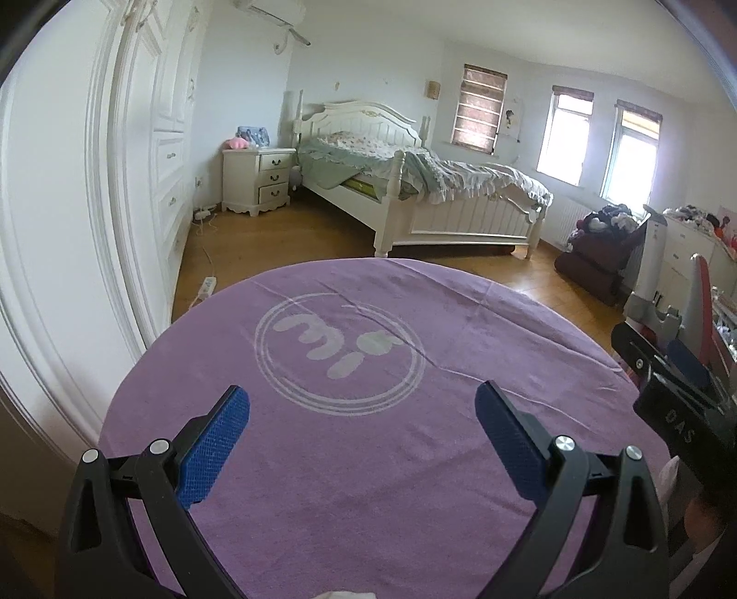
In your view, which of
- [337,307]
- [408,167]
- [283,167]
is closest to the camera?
[337,307]

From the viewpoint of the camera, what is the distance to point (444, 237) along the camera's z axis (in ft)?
5.923

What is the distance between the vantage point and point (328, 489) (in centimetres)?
13.5

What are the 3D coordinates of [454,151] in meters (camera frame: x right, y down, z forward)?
(1.360, -2.283, 3.506)

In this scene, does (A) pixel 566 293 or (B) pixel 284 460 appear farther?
(A) pixel 566 293

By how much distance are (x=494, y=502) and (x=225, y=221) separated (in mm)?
2379

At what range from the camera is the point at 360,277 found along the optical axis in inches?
13.37

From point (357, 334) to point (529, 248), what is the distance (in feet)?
9.293

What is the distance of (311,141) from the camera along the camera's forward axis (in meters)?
2.613

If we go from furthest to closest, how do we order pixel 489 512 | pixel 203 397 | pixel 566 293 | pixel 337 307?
pixel 566 293, pixel 337 307, pixel 203 397, pixel 489 512

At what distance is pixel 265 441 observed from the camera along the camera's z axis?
15.2cm

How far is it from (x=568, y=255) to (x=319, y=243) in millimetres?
2386

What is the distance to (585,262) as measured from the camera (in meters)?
2.059

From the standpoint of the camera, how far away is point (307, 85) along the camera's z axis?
7.797 feet

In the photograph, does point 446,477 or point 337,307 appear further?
point 337,307

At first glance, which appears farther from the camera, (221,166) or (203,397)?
(221,166)

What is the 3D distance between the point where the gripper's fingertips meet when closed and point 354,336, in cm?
12.1

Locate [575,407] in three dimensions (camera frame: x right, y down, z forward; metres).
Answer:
(0.204, 0.094, 0.201)

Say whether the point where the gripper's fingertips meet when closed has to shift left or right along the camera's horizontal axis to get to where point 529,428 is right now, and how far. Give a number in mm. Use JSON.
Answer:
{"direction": "right", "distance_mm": 52}

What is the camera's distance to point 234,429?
3.70 inches

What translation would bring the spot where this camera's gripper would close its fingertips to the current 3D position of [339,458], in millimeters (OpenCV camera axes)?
(-13, 55, 22)

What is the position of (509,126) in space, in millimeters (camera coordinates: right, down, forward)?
(2123, -2610, 3022)

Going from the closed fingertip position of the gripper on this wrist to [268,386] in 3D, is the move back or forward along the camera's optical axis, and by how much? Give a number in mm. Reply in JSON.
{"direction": "forward", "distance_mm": 59}

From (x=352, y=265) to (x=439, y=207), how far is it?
58.19 inches

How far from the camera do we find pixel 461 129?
3.331m

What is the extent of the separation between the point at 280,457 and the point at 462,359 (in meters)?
0.176

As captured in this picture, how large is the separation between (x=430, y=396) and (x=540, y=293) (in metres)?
2.081
